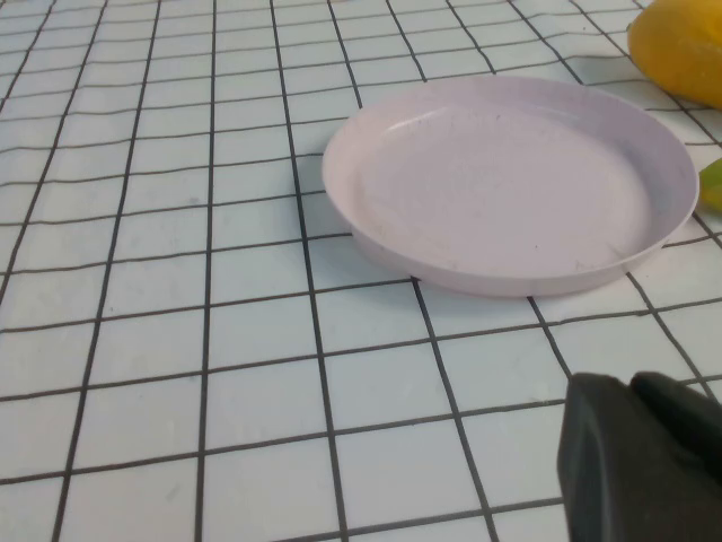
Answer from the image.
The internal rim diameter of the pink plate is 0.173 m.
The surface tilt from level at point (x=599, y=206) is 0°.
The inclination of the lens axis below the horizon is 41°.
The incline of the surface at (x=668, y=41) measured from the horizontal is 74°.
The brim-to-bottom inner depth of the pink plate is 0.016 m.
